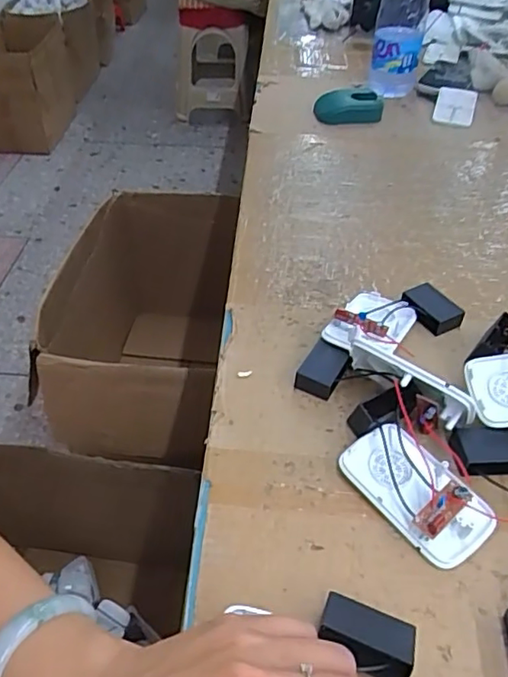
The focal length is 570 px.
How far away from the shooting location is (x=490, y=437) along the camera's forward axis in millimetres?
407

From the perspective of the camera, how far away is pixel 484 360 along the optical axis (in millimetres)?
436

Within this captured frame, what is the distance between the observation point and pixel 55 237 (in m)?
1.890

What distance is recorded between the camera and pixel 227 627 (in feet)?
0.819

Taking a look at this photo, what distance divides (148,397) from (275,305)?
51.6cm

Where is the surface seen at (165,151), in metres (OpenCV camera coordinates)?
(-0.375, -0.788, 2.380)

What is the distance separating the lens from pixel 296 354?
1.562 feet

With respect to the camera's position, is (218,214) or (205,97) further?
(205,97)

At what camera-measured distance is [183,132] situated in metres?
2.518

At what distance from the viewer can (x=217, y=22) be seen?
7.911 ft

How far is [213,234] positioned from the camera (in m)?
1.444

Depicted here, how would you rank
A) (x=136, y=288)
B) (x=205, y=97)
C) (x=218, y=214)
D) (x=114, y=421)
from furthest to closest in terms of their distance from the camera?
(x=205, y=97), (x=136, y=288), (x=218, y=214), (x=114, y=421)

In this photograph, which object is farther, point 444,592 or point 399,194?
point 399,194

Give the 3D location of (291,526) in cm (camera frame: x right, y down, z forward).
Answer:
(2.4, 11.9, 36.2)

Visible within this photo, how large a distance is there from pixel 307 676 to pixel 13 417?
1.265m

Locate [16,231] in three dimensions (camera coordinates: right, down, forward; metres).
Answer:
(-0.810, -0.366, 1.906)

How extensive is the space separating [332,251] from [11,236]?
62.50 inches

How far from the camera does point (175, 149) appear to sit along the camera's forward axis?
2.414m

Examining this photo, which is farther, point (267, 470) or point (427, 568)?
point (267, 470)

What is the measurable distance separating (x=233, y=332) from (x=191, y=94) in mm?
2302

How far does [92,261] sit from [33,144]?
101.9cm

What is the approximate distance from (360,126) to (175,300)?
85.7 centimetres

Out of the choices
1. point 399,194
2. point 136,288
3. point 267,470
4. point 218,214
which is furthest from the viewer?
point 136,288
